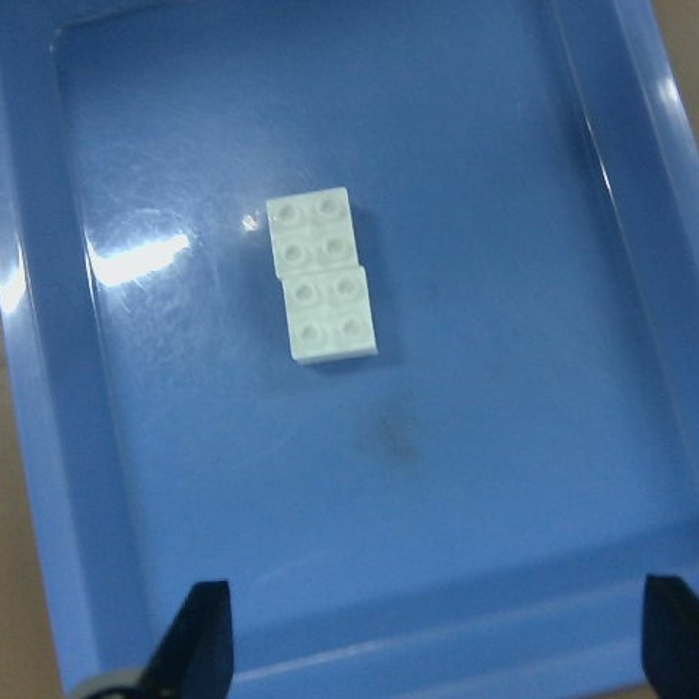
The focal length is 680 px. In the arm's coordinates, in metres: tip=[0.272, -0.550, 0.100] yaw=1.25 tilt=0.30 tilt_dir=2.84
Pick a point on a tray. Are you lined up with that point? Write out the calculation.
Tray: at (433, 517)
Spot straight below the gripper: (418, 550)
Error right in the picture: about 0.006 m
Error up in the picture: about 0.013 m
Picture right, in the arm's axes = (cos(yaw), sin(yaw)) = (cos(1.25), sin(1.25)) = (0.315, 0.949)
Picture up, in the arm's axes = (-sin(yaw), cos(yaw)) = (-0.949, 0.315)
Move = error right * picture right + error up * picture up = 0.006 * (0.315, 0.949) + 0.013 * (-0.949, 0.315) = (-0.010, 0.010) m
Goal = tip + move = (0.272, -0.550) + (-0.010, 0.010) = (0.262, -0.540) m
Distance to move = sqrt((-0.010)^2 + 0.010^2) = 0.014 m
Lined up (within 0.02 m)? 0.014 < 0.02, so yes
